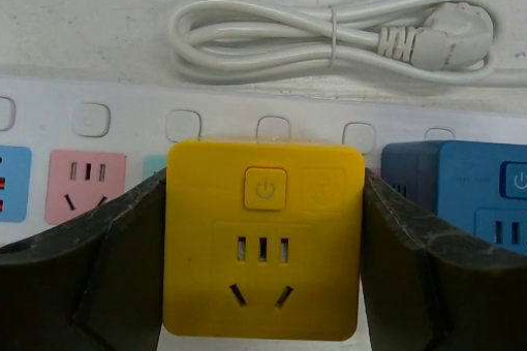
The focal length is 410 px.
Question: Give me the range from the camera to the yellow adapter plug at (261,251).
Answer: approx. 12.0 cm

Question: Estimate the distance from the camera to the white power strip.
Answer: approx. 17.8 cm

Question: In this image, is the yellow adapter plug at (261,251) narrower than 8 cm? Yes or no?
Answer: yes

